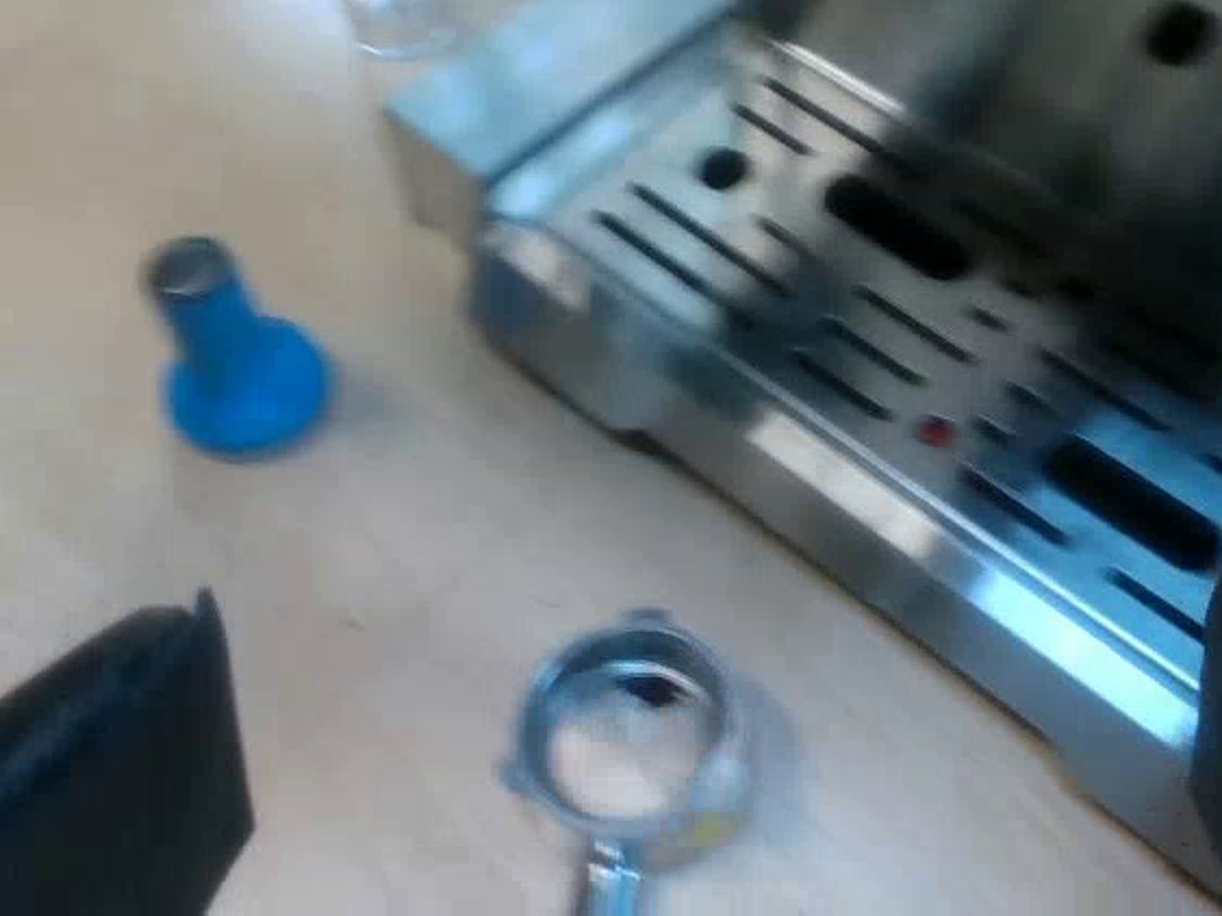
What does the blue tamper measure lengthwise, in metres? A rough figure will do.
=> ~0.07 meters
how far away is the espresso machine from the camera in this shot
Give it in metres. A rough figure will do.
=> ~0.42 meters
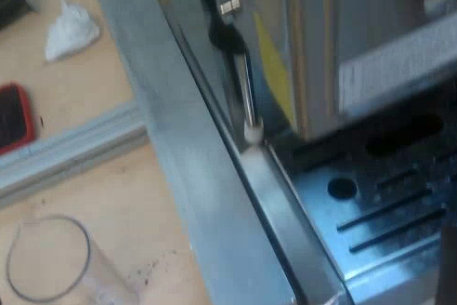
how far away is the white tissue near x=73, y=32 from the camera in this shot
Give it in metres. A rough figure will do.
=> ~0.55 meters
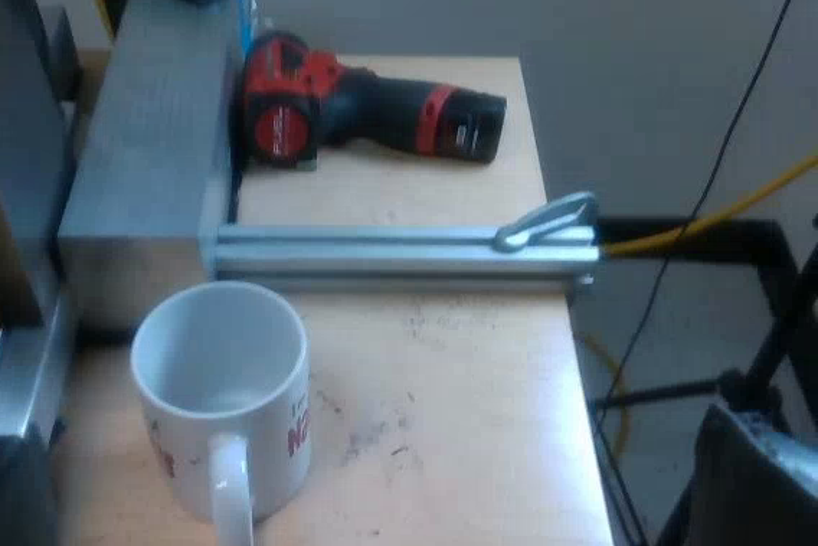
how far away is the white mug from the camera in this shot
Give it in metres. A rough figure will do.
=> ~0.46 meters
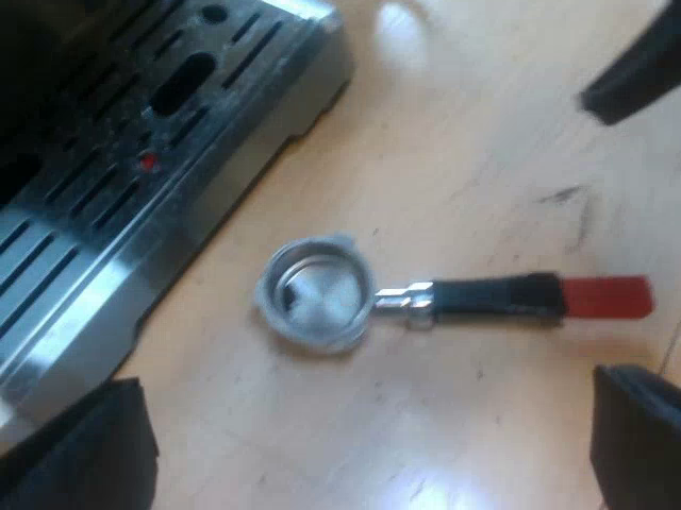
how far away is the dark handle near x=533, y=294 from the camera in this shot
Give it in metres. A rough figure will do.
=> ~0.34 meters
